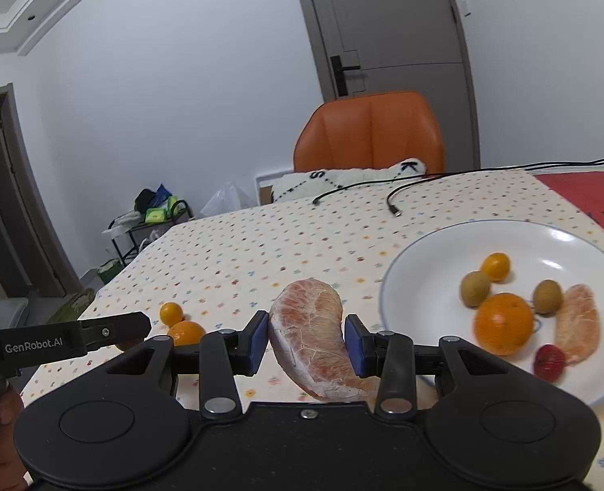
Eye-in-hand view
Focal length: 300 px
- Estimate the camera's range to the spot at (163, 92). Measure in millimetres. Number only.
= 1565
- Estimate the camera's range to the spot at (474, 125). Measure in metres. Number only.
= 1.438
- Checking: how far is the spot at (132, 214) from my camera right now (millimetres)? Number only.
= 1804
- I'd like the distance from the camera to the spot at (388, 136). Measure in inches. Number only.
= 32.6
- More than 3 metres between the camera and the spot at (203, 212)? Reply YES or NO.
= NO
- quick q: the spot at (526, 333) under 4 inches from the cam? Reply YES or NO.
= NO
